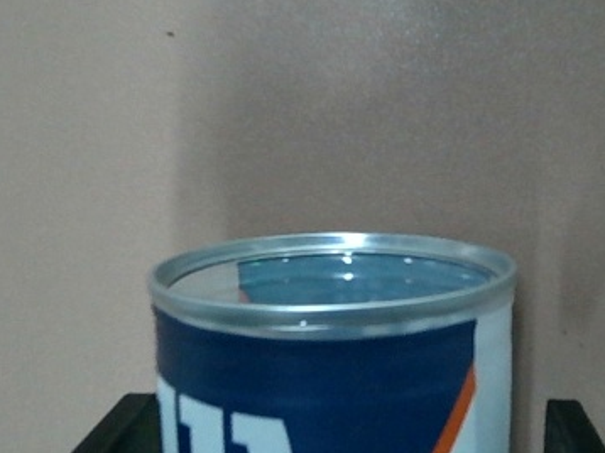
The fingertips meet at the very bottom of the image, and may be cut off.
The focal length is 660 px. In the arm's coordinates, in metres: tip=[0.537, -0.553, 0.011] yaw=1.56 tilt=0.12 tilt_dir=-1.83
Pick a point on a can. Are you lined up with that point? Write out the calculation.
Can: at (335, 430)
Going straight down, the gripper lands at: (352, 437)
Error right in the image ≈ 0.009 m (measured parallel to the ground, though from here the point appears left of the landing spot)
Error up in the image ≈ 0.026 m
Image right, in the arm's axes = (cos(yaw), sin(yaw)) = (cos(1.56), sin(1.56)) = (0.011, 1.000)
Image up, in the arm's axes = (-sin(yaw), cos(yaw)) = (-1.000, 0.011)
Move = error right × image right + error up × image up = 0.009 × (0.011, 1.000) + 0.026 × (-1.000, 0.011) = (-0.026, 0.009) m
Goal = tip + move = (0.537, -0.553) + (-0.026, 0.009) = (0.511, -0.544) m
Length of the move = √((-0.026)² + 0.009²) = 0.028 m
Lined up (within 0.02 m)? 0.028 ≥ 0.02, so no
